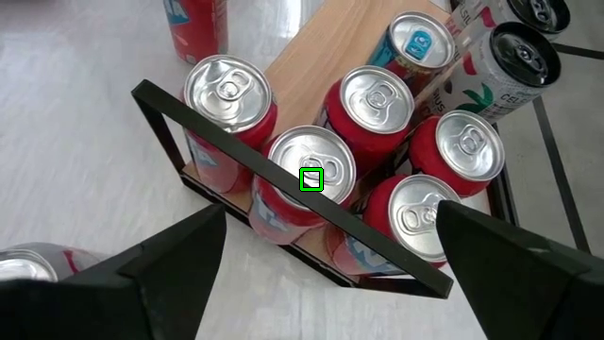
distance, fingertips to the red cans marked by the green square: 0.074m.
